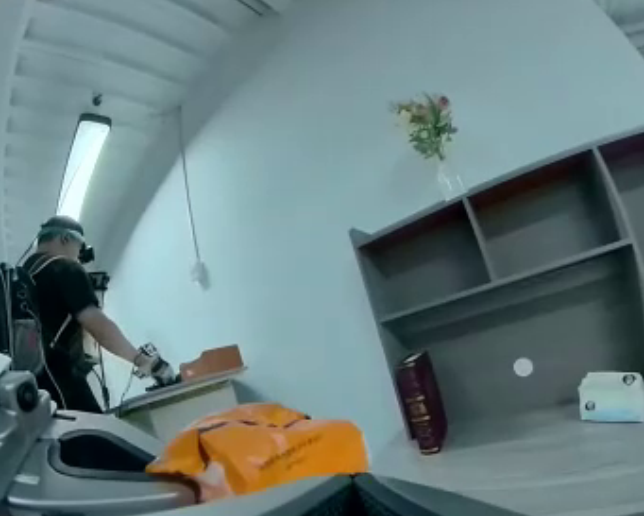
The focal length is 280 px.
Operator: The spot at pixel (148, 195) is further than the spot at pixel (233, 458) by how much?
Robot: 2078 millimeters farther.
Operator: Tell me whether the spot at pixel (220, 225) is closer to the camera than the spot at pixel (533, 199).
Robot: No
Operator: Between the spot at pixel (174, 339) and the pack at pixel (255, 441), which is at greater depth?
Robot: The spot at pixel (174, 339), it's more distant.
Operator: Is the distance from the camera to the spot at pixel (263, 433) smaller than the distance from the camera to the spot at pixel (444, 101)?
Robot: Yes
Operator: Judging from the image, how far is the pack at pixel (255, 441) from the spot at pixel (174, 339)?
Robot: Looks like 1945 millimeters.
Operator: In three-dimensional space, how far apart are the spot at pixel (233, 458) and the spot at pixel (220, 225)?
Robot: 1470 millimeters
